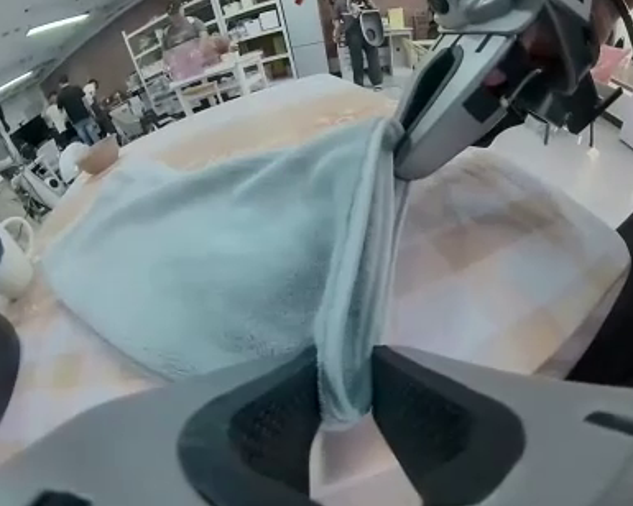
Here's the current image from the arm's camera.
Tell me how far into the scene the spot at (x=173, y=199) sits, measured from the camera.
7.3 in
Estimate depth: the spot at (x=318, y=450).
3.7 in
what is distance of the spot at (x=209, y=61) to the camera
69.1 in
please estimate depth for the spot at (x=181, y=319)
5.4 in
